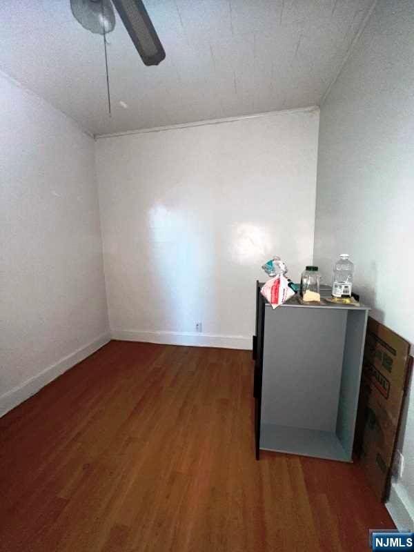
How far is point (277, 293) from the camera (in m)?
1.082
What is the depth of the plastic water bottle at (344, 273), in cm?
127.5
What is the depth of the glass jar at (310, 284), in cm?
128.2
